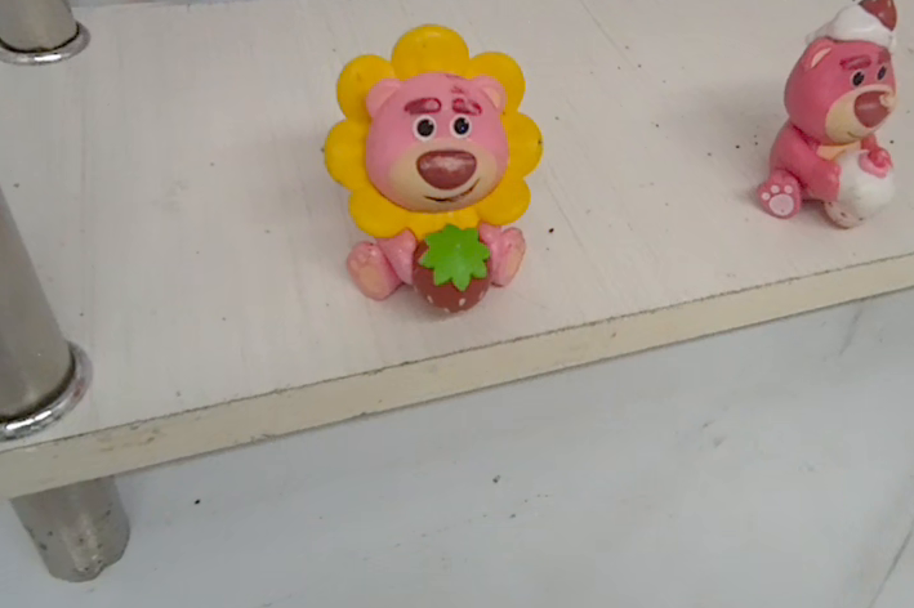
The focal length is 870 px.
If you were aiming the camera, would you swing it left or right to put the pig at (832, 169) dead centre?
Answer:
right
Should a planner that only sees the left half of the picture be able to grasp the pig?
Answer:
no
